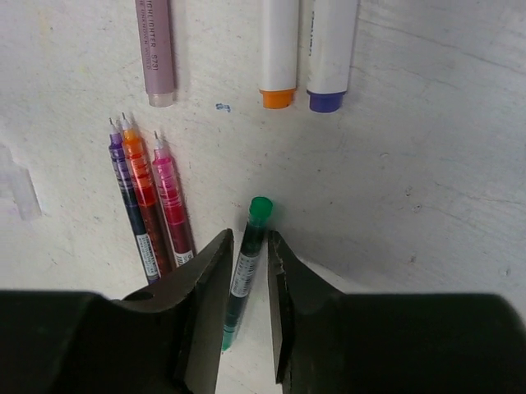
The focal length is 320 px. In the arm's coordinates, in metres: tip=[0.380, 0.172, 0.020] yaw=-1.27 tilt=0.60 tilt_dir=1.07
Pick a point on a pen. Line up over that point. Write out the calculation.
Pen: at (260, 211)
Where the gripper would land: (249, 237)
Gap right in the image ≈ 0.006 m
Gap up in the image ≈ 0.015 m
Image right, in the arm's axes = (cos(yaw), sin(yaw)) = (cos(-1.27), sin(-1.27)) = (0.296, -0.955)
Image up, in the arm's axes = (-sin(yaw), cos(yaw)) = (0.955, 0.296)
Move = gap right * image right + gap up * image up = 0.006 * (0.296, -0.955) + 0.015 * (0.955, 0.296) = (0.016, -0.001) m
Target = tip + move = (0.380, 0.172) + (0.016, -0.001) = (0.396, 0.171) m
Length of the move = sqrt(0.016^2 + (-0.001)^2) = 0.016 m
Lined up to begin with (within 0.02 m)? 0.016 < 0.02, so yes
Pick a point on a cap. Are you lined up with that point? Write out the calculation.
Cap: at (322, 103)
Where the gripper would land: (249, 237)
Gap right in the image ≈ 0.031 m
Gap up in the image ≈ 0.064 m
Image right, in the arm's axes = (cos(yaw), sin(yaw)) = (cos(-1.27), sin(-1.27)) = (0.296, -0.955)
Image up, in the arm's axes = (-sin(yaw), cos(yaw)) = (0.955, 0.296)
Move = gap right * image right + gap up * image up = 0.031 * (0.296, -0.955) + 0.064 * (0.955, 0.296) = (0.070, -0.011) m
Target = tip + move = (0.380, 0.172) + (0.070, -0.011) = (0.450, 0.161) m
Length of the move = sqrt(0.070^2 + (-0.011)^2) = 0.071 m
Lined up (within 0.02 m)? 0.071 >= 0.02, so no
